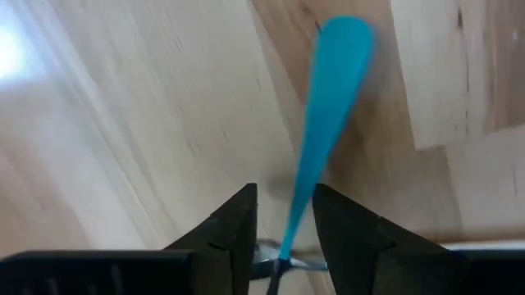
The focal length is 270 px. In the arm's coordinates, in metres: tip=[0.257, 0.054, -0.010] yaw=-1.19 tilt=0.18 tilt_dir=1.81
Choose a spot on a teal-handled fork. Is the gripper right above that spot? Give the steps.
Teal-handled fork: at (324, 123)
Going straight down, the gripper lands at: (289, 192)
Offset right in the image ≈ 0.013 m
Offset up in the image ≈ 0.032 m
Image right, in the arm's axes = (cos(yaw), sin(yaw)) = (cos(-1.19), sin(-1.19)) = (0.372, -0.928)
Image up, in the arm's axes = (-sin(yaw), cos(yaw)) = (0.928, 0.372)
Move = offset right · image right + offset up · image up = 0.013 · (0.372, -0.928) + 0.032 · (0.928, 0.372) = (0.035, 0.000) m
Target = tip + move = (0.257, 0.054) + (0.035, 0.000) = (0.292, 0.054) m
Length of the move = √(0.035² + 0.000²) = 0.035 m
Lined up (within 0.02 m)? 0.035 ≥ 0.02, so no
